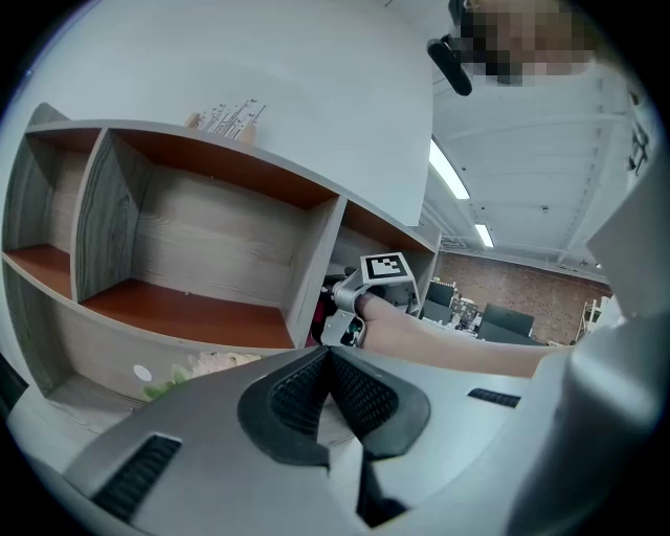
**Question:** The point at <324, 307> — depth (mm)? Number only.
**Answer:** 244

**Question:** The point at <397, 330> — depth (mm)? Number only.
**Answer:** 174

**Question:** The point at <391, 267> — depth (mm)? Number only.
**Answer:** 209

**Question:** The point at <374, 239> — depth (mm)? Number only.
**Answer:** 376

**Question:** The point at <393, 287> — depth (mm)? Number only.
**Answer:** 200

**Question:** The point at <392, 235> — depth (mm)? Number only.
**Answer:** 290

